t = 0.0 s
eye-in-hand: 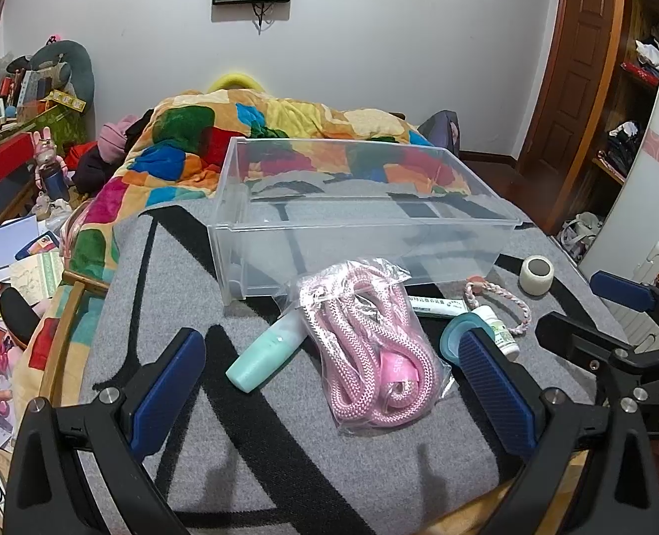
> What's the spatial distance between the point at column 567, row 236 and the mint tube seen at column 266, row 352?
163.8 cm
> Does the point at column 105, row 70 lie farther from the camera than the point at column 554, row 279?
yes
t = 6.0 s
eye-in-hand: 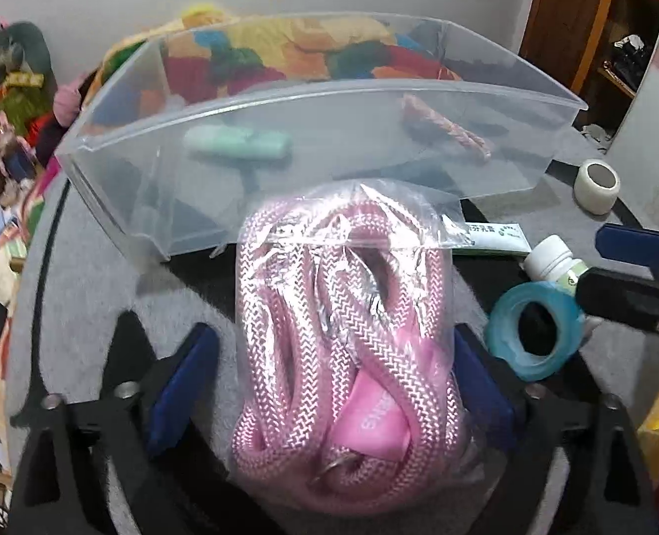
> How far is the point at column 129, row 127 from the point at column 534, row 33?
250.9 cm
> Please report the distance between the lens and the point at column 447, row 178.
14.1 cm
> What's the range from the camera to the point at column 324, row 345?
8.9 cm
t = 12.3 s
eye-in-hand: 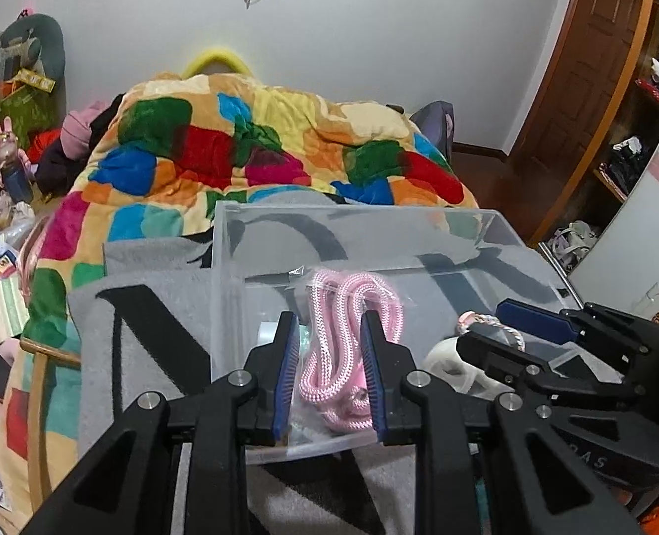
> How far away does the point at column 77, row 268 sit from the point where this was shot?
33.1 cm
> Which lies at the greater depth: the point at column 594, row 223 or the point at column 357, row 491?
the point at column 594, row 223
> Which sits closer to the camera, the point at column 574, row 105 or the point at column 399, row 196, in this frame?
the point at column 399, row 196
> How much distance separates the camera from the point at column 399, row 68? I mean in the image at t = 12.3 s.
144.5 cm
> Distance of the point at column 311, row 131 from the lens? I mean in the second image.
9.9 cm
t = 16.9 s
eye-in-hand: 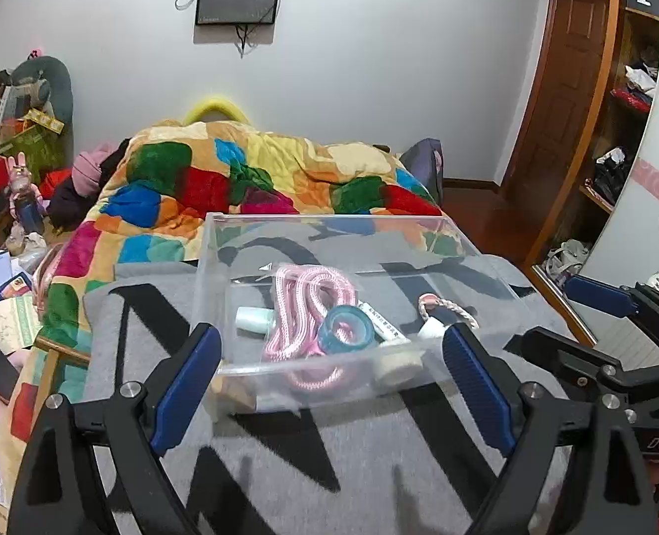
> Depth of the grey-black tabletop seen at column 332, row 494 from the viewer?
16.1 cm
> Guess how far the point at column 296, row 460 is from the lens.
17.8 cm
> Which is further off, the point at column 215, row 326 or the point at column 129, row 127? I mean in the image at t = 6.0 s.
the point at column 215, row 326
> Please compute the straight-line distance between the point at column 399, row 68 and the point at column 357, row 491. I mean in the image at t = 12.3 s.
185.6 cm
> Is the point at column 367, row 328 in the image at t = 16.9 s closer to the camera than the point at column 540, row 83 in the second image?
no
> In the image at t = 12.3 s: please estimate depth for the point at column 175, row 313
21.2 cm
